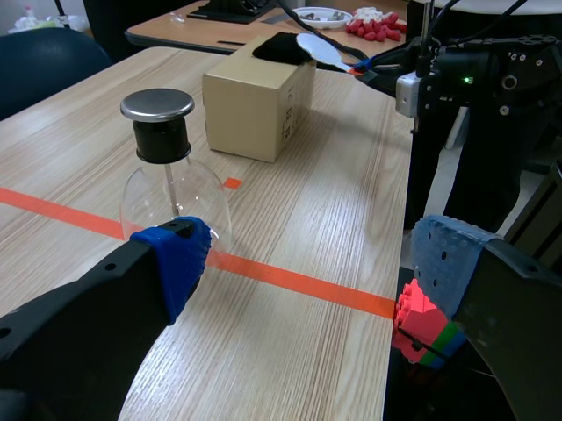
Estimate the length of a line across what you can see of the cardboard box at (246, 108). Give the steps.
Actual span ≈ 13.1 cm
Edges: (224, 151), (272, 62)
Apparent span = sqrt((272 - 224)^2 + (151 - 62)^2) = 101 px
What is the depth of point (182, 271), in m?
0.107
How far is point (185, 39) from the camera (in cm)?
82.0
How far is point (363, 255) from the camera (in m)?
0.347
